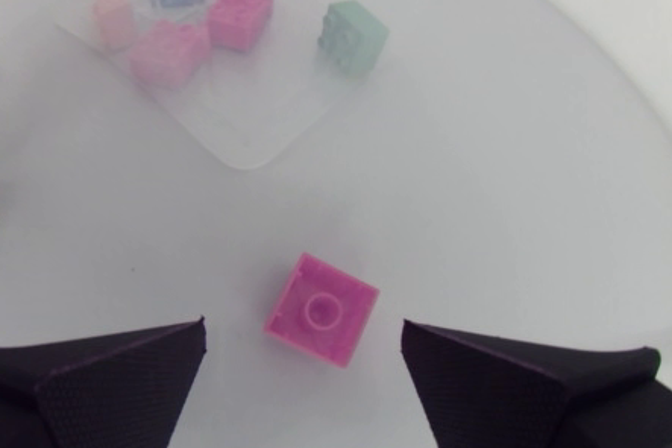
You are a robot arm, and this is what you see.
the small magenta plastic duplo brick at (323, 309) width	3.0 centimetres
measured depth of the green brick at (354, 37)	15.4 centimetres
